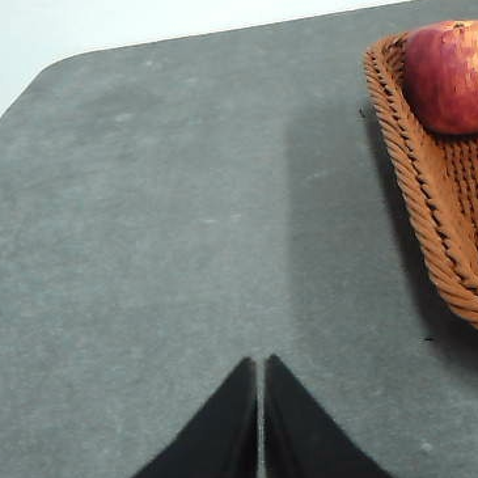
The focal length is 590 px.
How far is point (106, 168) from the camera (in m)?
0.461
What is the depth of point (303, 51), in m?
0.607
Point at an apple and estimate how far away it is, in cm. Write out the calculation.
Position in the image: (462, 76)
Edges: (457, 21), (466, 132)
Apparent size = sqrt((466 - 457)^2 + (132 - 21)^2) = 111 px
Physical size: about 6.7 cm
Distance from the camera = focal length * physical size / apparent size = 590 * 6.7 / 111 = 35.6 cm
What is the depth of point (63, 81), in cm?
65.8
